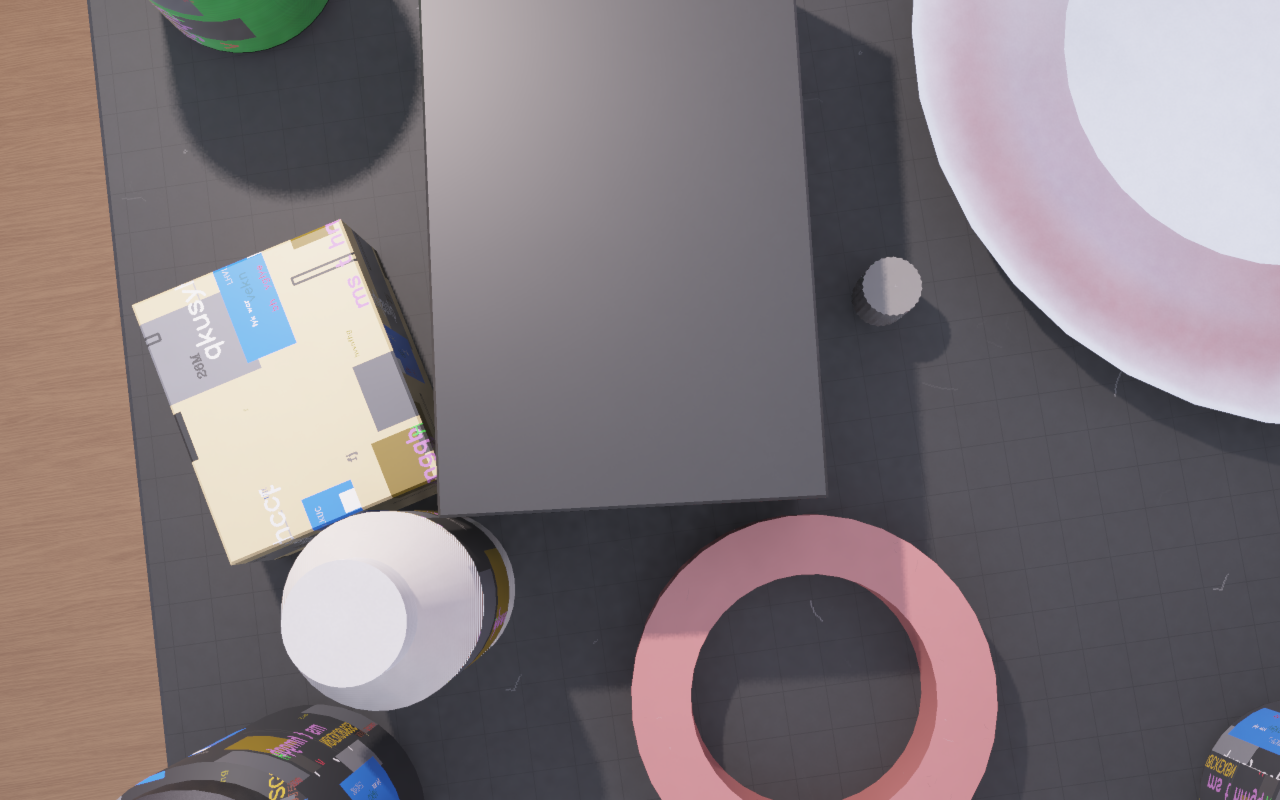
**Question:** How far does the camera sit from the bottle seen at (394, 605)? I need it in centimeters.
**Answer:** The camera is 29.1 cm from the bottle seen at (394, 605).

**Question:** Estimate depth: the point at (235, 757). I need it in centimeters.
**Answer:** 31.6 cm from the camera.

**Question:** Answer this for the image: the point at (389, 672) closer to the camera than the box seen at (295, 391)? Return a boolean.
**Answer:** True

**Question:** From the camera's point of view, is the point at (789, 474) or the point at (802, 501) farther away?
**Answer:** The point at (802, 501) is the more distant one.

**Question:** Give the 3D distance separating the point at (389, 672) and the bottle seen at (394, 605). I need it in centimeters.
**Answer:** About 2.5 cm apart.

